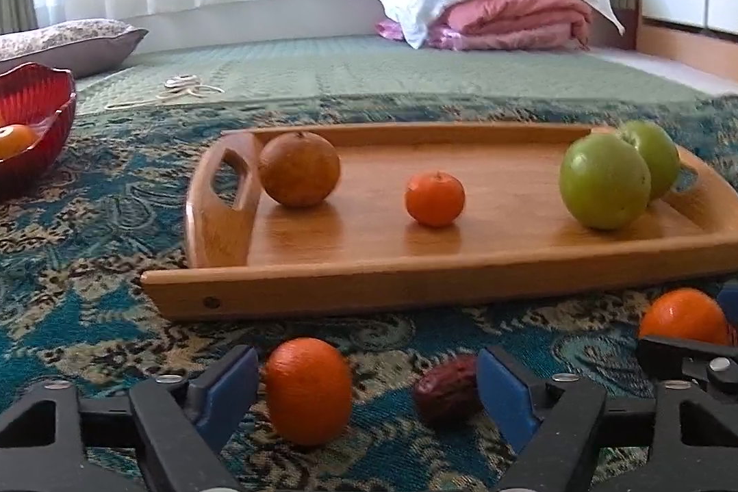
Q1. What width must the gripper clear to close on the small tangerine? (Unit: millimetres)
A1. My estimate is 36 millimeters.

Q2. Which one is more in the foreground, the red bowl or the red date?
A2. Looks like the red date.

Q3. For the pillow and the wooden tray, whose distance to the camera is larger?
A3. The pillow is the farther one.

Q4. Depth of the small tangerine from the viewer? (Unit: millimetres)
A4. 290 millimeters, roughly.

